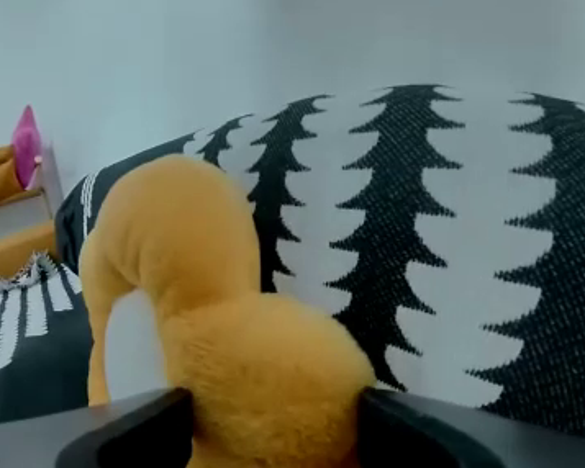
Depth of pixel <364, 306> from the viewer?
98 mm.
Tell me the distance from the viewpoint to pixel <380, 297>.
94 mm.
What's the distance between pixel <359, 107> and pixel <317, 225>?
63 mm.
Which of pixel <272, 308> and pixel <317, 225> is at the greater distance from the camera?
Pixel <317, 225>.
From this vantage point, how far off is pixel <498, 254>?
71 mm.
